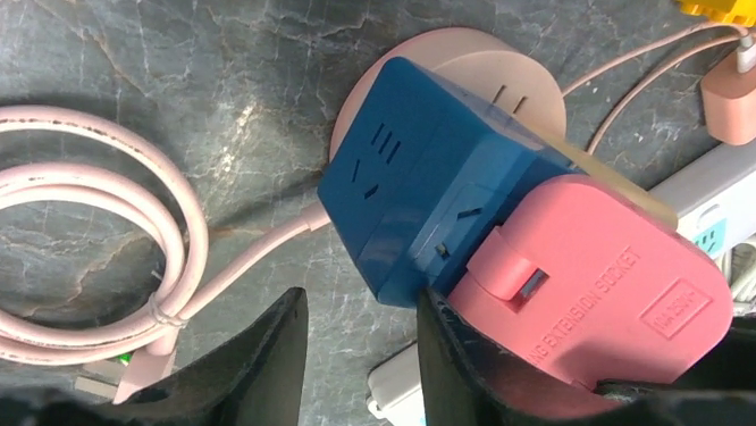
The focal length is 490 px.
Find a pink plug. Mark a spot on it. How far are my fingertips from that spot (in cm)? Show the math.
Where the fingertips would meet: pixel (360, 295), depth ≈ 14.9 cm
Pink plug: pixel (594, 289), depth ≈ 12.7 cm
Forward = object depth - fingertip depth = 12.7 - 14.9 = -2.2 cm
Right of the fingertips ≈ 6.1 cm
Down from the fingertips ≈ -0.4 cm
Straight-line distance = sqrt(forward^2 + right^2 + down^2) = sqrt((-2.2)^2 + 6.1^2 + (-0.4)^2) = 6.5 cm
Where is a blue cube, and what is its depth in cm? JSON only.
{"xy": [422, 186], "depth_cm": 13.2}
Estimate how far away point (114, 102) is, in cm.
16.5
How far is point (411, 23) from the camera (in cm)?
19.0
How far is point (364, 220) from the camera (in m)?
0.147
